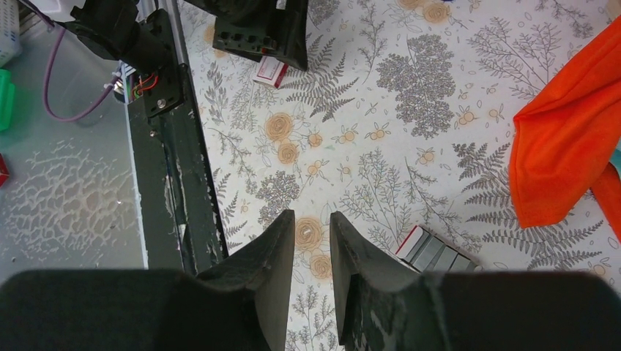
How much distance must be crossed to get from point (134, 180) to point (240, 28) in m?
0.292

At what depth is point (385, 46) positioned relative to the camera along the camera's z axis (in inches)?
15.51

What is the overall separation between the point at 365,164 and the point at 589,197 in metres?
0.214

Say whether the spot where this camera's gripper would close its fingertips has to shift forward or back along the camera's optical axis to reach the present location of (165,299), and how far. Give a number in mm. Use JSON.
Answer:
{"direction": "back", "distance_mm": 117}

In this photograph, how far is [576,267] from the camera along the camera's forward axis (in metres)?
0.281

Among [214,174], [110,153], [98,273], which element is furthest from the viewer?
[110,153]

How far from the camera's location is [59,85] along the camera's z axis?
613mm

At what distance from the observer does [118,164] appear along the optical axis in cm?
50.6

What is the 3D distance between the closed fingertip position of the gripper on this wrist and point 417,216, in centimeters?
22.0

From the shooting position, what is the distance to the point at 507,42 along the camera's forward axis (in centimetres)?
34.5

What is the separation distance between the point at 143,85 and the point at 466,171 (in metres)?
0.495

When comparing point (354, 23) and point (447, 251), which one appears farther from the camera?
point (354, 23)

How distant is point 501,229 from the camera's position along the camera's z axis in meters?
0.308

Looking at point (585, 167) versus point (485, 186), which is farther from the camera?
point (485, 186)

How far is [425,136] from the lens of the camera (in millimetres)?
353

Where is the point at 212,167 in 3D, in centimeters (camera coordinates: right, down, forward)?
(-14.2, -1.7, 44.3)

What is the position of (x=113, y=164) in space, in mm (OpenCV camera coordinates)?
(-324, -24, 509)

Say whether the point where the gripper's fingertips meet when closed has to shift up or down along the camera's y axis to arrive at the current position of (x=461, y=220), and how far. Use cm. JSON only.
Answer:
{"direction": "down", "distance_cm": 2.4}

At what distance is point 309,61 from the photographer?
427 mm

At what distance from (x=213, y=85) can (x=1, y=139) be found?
20.19 inches

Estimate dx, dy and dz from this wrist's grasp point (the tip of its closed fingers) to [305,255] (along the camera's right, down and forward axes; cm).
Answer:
(-0.8, 7.1, 22.0)

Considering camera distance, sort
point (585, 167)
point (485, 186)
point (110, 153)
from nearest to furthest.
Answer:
point (585, 167), point (485, 186), point (110, 153)

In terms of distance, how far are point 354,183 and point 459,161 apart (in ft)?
0.379

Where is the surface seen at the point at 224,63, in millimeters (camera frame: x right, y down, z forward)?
(-135, -175, 479)

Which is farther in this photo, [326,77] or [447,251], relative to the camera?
[326,77]

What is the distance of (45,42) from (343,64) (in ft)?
2.206

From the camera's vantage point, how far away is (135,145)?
499 millimetres
